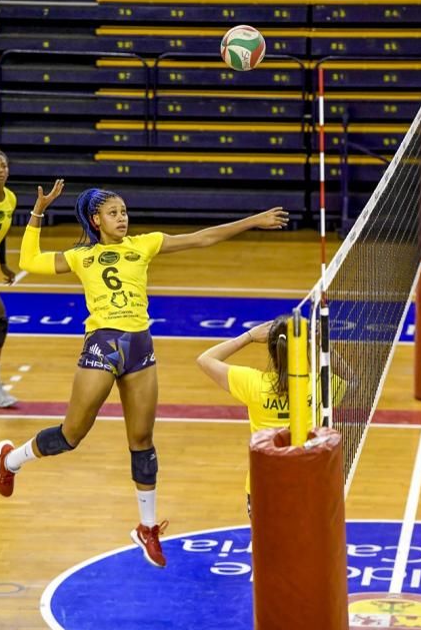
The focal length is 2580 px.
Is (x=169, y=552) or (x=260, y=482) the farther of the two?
(x=169, y=552)

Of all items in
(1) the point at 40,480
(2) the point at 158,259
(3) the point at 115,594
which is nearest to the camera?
(3) the point at 115,594

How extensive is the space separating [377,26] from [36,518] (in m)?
20.6

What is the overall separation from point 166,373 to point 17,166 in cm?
1301

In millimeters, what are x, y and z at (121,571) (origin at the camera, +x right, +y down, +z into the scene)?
(-530, 1530, 15380)

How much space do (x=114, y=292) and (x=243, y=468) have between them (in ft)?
14.7

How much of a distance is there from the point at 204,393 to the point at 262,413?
9933mm

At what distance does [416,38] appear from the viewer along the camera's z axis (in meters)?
35.8

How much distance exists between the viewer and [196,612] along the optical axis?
14213 millimetres

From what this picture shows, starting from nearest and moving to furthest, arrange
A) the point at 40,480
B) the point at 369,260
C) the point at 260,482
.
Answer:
the point at 260,482
the point at 40,480
the point at 369,260

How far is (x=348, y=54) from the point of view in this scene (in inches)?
1418

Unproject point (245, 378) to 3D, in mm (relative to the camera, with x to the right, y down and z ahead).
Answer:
(176, 322, 12981)

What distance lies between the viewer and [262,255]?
33.7 metres

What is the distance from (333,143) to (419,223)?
15.0 m

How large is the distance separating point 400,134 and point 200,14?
3445 millimetres

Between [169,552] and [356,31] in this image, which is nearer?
[169,552]

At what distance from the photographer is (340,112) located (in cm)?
3585

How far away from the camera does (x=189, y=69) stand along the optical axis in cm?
3637

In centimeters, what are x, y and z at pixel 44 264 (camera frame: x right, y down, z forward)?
(-96, -29, 1488)

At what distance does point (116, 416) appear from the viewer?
2136 centimetres

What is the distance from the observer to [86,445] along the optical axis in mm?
19909

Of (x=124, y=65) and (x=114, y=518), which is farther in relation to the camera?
(x=124, y=65)

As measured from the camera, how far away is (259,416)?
12.9 m
